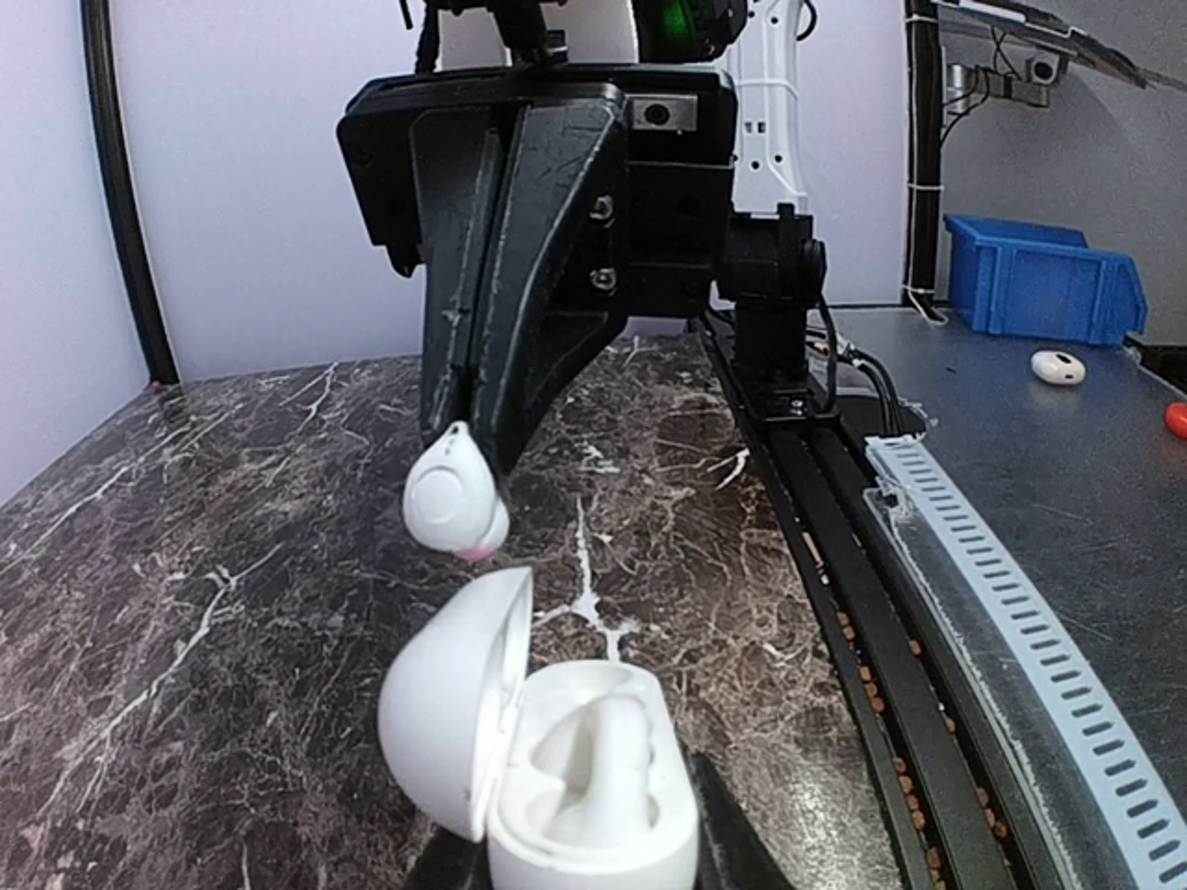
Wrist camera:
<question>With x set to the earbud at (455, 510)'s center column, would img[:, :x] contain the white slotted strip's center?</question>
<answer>no</answer>
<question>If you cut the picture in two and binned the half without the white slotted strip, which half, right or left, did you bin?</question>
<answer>left</answer>
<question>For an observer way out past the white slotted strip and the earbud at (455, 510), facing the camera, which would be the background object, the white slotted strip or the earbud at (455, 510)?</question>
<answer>the earbud</answer>
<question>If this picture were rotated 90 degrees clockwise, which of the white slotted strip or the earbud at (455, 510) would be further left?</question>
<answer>the white slotted strip</answer>
